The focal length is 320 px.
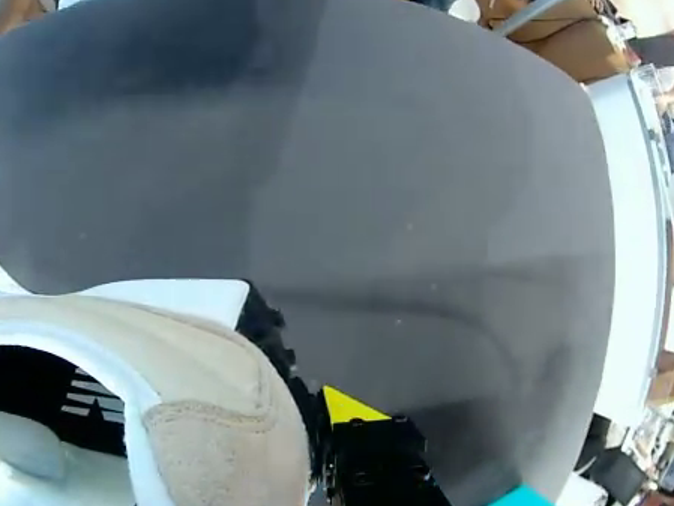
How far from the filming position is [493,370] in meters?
0.295

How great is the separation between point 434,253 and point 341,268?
86mm

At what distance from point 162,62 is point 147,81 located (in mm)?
21

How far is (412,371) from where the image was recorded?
259 mm

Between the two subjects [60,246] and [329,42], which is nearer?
[60,246]

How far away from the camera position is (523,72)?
1.059 ft

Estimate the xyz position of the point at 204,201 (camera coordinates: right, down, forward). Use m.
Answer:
(-0.090, -0.036, 0.204)

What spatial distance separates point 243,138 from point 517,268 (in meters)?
0.292

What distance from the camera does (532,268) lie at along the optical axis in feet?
1.029

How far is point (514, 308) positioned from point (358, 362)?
0.619ft

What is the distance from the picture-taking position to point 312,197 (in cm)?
22.9

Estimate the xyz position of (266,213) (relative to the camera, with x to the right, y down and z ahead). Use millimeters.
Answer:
(-49, -28, 218)

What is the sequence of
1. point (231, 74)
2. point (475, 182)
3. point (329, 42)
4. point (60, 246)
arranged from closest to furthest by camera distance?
point (60, 246) → point (231, 74) → point (329, 42) → point (475, 182)

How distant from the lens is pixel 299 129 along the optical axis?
226 millimetres

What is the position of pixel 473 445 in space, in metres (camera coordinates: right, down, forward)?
(0.166, 0.215, 0.294)

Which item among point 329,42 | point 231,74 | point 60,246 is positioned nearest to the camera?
point 60,246

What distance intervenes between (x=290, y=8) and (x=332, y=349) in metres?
0.296

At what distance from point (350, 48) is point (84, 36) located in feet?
0.791

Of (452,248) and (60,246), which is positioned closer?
(60,246)

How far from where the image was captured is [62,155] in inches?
6.51

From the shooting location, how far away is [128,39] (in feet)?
0.583

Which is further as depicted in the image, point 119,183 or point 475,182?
point 475,182

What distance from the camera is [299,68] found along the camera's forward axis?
0.740ft
